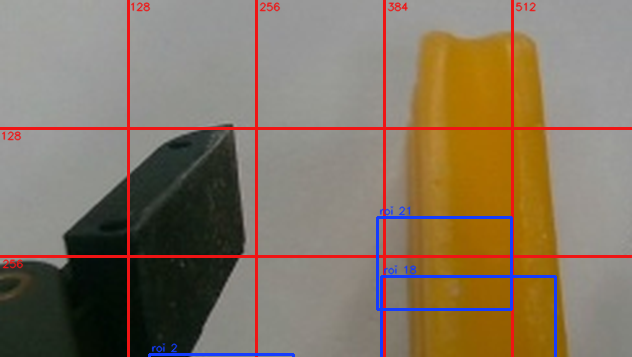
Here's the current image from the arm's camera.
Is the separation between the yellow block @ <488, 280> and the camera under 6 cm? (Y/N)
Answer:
N.
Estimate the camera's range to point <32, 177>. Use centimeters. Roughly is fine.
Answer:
Approx. 21 cm.
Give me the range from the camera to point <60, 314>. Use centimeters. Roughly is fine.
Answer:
Approx. 7 cm.
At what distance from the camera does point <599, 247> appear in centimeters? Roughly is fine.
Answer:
Approx. 18 cm.
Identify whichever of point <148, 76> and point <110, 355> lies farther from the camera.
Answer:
Point <148, 76>.
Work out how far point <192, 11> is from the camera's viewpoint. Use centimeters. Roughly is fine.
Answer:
Approx. 23 cm.
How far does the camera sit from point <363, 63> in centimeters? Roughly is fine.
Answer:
Approx. 21 cm.
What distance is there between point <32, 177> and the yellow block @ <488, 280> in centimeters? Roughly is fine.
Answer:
Approx. 16 cm.
